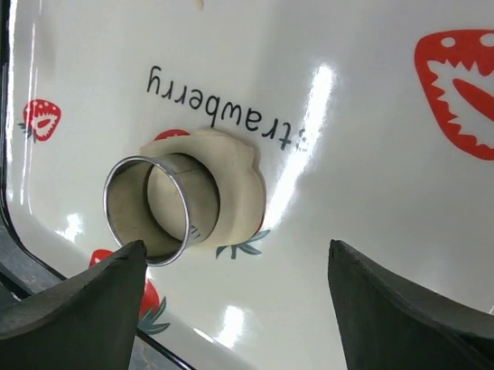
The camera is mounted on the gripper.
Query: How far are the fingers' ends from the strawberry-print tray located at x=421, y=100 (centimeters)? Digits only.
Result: 9.9
